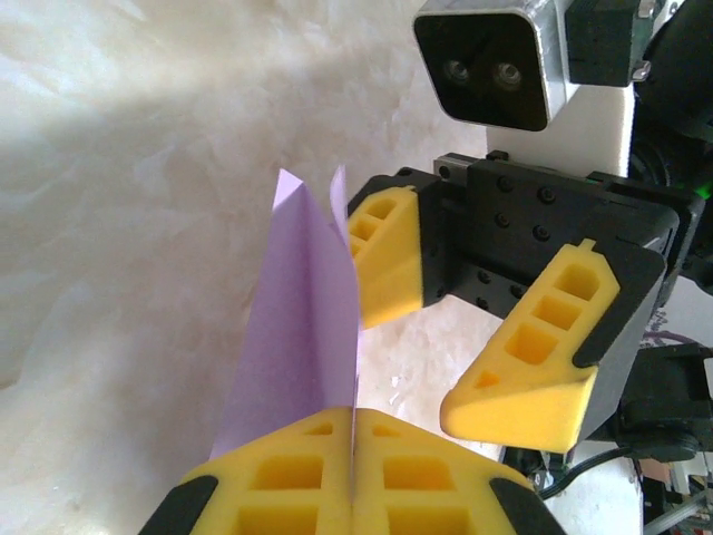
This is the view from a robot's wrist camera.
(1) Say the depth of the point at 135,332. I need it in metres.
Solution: 0.146 m
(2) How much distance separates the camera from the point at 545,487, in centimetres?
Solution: 40.8 cm
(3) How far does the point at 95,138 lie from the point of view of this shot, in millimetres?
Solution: 145 mm
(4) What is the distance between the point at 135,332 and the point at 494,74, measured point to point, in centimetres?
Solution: 13.7 cm
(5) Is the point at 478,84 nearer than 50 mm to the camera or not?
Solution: No
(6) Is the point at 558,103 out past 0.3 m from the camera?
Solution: No
